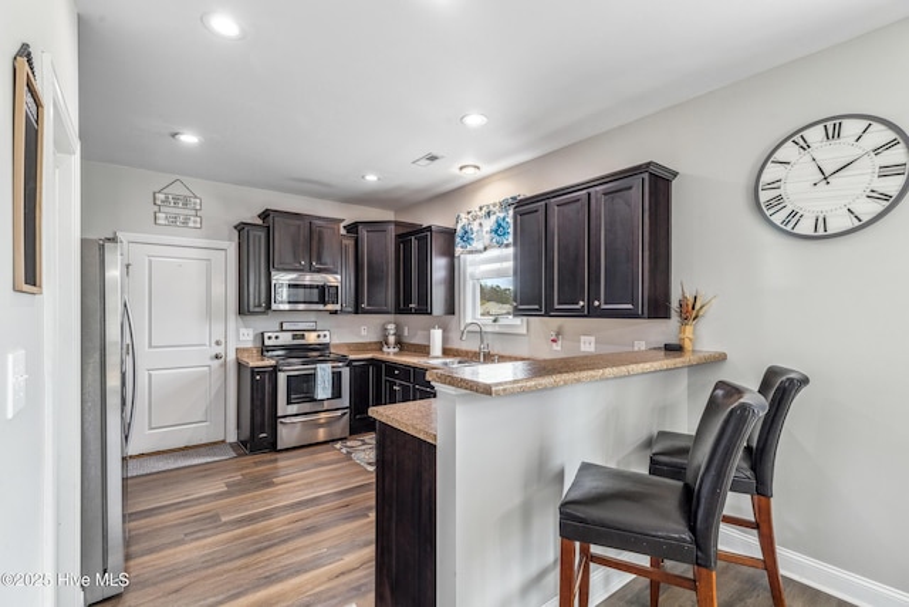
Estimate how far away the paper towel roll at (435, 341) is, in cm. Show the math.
Opposite edges: (436, 326), (435, 357)
Actual size ~ 33.9 cm
Size in the image = sqrt((436 - 435)**2 + (357 - 326)**2) = 31 px
Focal length ~ 440 px
Depth = focal length * actual size / size in the image = 440 * 33.9 / 31 = 481.2 cm
